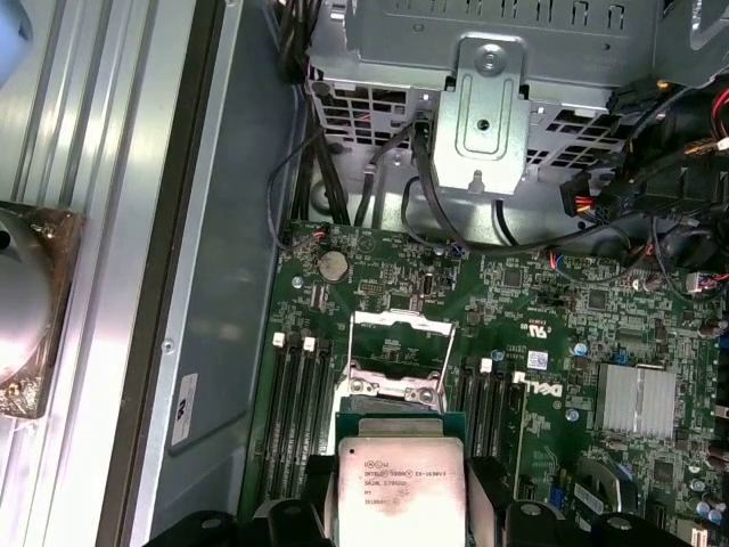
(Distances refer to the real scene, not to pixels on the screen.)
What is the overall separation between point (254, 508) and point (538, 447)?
193 mm

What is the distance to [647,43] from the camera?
0.772 ft

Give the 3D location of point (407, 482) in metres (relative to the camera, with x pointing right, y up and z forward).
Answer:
(0.014, -0.065, 0.144)

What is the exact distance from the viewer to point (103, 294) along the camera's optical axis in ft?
1.134

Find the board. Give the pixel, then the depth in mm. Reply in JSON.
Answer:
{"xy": [547, 331], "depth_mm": 303}

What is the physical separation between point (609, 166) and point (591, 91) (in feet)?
0.250

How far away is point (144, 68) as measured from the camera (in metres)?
0.364

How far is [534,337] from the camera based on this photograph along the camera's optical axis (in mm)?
303

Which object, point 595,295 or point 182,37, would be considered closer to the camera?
point 595,295

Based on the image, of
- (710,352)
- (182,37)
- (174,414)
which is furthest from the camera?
(182,37)

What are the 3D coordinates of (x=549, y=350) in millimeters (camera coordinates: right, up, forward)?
(124, -48, 302)

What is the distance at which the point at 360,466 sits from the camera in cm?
14.5

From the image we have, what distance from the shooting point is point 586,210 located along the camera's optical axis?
11.35 inches

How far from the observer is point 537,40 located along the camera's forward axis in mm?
239

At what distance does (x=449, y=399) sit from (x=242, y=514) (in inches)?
6.25

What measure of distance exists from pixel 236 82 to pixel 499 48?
0.461ft

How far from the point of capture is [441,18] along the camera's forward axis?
0.798 feet
